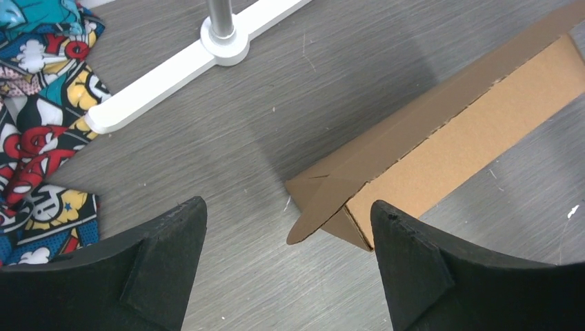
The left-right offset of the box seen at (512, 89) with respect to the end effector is one hundred eighty-four millimetres right.
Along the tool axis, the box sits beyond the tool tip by one hundred twenty-two millimetres.
